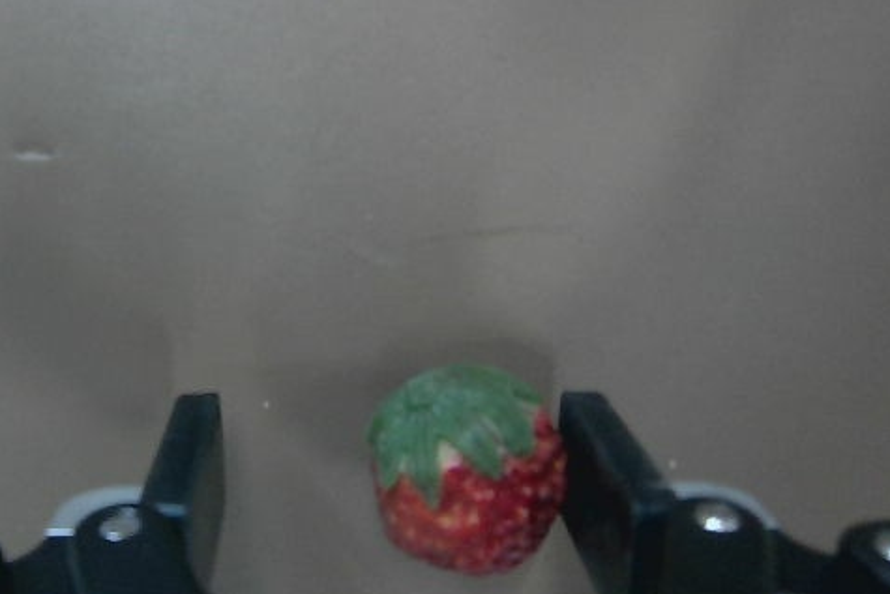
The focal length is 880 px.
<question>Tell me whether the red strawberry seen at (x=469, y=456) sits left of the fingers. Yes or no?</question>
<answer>No</answer>
